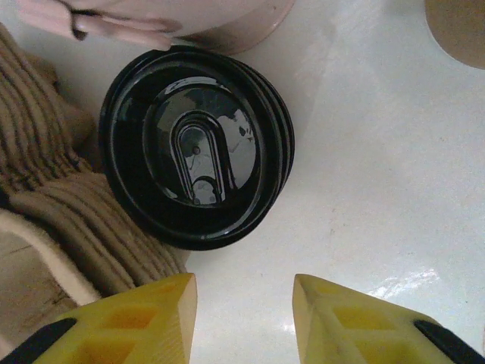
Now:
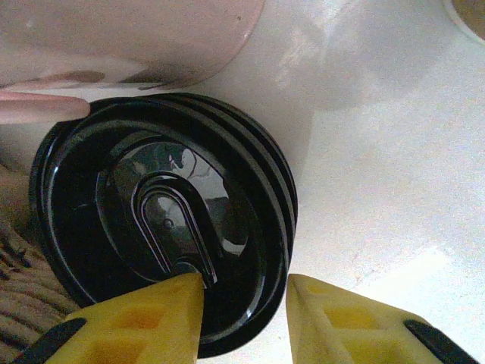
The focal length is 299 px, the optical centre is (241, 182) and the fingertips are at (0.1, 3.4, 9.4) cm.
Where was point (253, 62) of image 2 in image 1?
[280, 47]
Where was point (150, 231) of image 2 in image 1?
[180, 152]
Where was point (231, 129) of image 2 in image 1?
[264, 91]
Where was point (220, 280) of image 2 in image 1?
[226, 199]
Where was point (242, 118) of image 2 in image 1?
[270, 86]
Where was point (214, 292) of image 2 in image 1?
[215, 208]
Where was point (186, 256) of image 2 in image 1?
[204, 177]
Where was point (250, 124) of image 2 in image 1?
[275, 92]
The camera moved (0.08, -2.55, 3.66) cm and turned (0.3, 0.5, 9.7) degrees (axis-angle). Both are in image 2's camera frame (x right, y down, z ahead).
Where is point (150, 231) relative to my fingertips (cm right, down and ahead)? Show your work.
Match in image 1: (180, 152)
Lens distortion: small
Corrected for the turn = (180, 152) rotated by (-0.3, -0.5, -9.7) degrees = (173, 164)
Shift in y = 164 - 231 = -67 px
Pixels from centre = 164 - 182 = -18 px
Depth = (focal length × move down - pixels from centre × move ahead) / shift = (299 × (-2.55) - (-18) × 3.66) / (-67) = (-762.45 - (-65.88)) / (-67) = -696.57 / (-67) = 10.4 cm
Right of the camera = (x - centre x) × depth / focal length = (150 - 241) × 10.4 / 299 = -3.2 cm
Down from the camera = (y - centre y) × depth / focal length = (231 - 182) × 10.4 / 299 = 1.7 cm
From the fingertips = (right, down, depth) - fingertips = (-3.2, 1.7, 10.4) - (0.1, 3.4, 9.4) = (-3.3, -1.7, 1.0) cm
Would the fingertips close on that exact spot? no
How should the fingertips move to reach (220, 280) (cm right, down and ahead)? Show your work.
Match in image 1: (226, 199)
Lens distortion: small
Corrected for the turn = (226, 199) rotated by (-0.3, -0.5, -9.7) degrees = (227, 203)
Shift in y = 203 - 280 = -77 px
Pixels from centre = 203 - 182 = 21 px
Depth = (focal length × move down - pixels from centre × move ahead) / shift = (299 × (-2.55) - 21 × 3.66) / (-77) = (-762.45 - 76.86) / (-77) = -839.31 / (-77) = 10.9 cm
Right of the camera = (x - centre x) × depth / focal length = (220 - 241) × 10.9 / 299 = -0.8 cm
Down from the camera = (y - centre y) × depth / focal length = (280 - 182) × 10.9 / 299 = 3.6 cm
From the fingertips = (right, down, depth) - fingertips = (-0.8, 3.6, 10.9) - (0.1, 3.4, 9.4) = (-0.9, 0.2, 1.5) cm
Would the fingertips close on that exact spot? maybe
